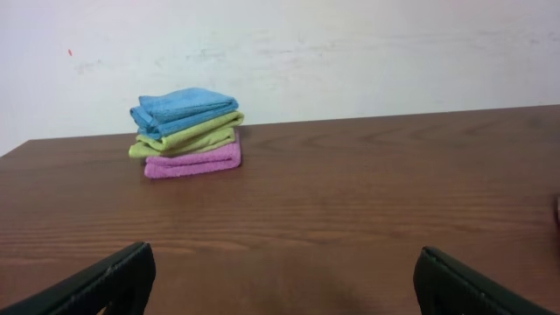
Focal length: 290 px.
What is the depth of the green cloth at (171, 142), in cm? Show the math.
True size ≈ 17.9 cm
Edges: (128, 153), (232, 128)
Size in pixels = √((232 - 128)² + (153 - 128)²) = 107 px
Depth = focal length × true size / size in pixels = 290 × 17.9 / 107 = 48.5 cm
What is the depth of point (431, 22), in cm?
57.4
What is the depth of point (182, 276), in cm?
29.6
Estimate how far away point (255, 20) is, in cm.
57.6
